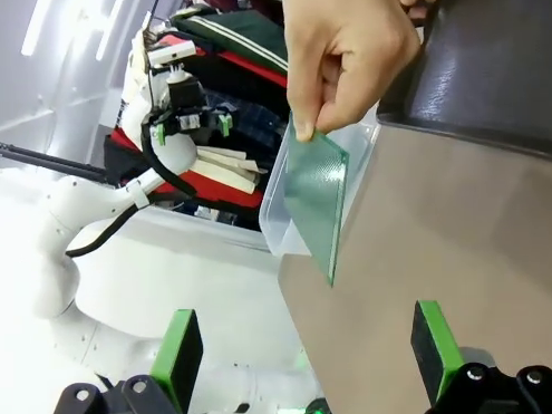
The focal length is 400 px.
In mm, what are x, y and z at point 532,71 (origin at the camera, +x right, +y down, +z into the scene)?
(214, -113, 275)

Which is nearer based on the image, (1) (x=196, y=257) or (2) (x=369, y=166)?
(2) (x=369, y=166)

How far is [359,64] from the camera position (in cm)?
24.9

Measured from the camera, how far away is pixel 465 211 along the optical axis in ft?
1.348

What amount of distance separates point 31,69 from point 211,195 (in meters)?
2.168

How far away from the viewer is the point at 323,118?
283 mm

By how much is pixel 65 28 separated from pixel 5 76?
112.0cm

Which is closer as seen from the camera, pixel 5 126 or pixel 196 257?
pixel 196 257

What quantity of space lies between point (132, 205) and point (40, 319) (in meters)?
0.314

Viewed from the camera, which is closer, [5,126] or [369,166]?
[369,166]

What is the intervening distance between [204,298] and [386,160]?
1.495m

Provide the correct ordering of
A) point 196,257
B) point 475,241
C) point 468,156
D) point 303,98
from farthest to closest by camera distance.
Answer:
point 196,257 → point 468,156 → point 475,241 → point 303,98

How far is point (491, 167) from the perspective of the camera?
0.387m

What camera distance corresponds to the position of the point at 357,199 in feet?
2.194

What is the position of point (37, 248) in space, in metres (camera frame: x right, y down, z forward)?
(-0.465, 0.081, 0.687)

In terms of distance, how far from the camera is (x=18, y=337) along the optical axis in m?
1.430

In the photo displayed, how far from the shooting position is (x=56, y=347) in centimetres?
71.5

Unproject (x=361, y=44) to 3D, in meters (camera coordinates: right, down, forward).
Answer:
(0.055, -0.106, 0.242)

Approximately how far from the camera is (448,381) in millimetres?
95

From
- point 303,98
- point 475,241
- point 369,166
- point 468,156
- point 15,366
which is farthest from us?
point 15,366

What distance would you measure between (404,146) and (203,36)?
131.6 cm

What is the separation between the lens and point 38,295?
67.5 centimetres

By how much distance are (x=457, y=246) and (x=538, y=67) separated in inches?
8.39
